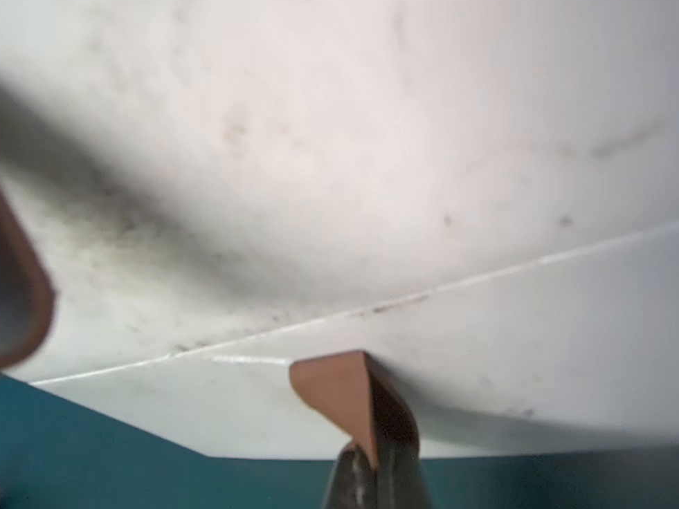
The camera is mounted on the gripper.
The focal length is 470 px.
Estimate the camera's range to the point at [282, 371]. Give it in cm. 11.0 centimetres.
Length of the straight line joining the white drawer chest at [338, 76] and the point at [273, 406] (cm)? 10.4 centimetres.
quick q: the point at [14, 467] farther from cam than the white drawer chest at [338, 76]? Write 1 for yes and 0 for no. 1
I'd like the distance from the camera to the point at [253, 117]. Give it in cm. 5.0 centimetres.
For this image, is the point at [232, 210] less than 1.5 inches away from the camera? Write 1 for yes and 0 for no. 0
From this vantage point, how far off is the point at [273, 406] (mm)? 131 millimetres.
